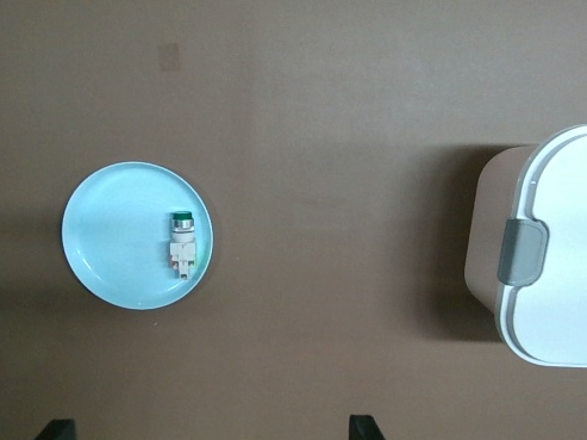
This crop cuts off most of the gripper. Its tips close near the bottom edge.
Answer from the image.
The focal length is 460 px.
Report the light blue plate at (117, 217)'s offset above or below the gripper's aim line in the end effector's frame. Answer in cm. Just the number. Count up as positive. 6.9
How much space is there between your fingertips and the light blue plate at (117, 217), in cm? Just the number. 44.9
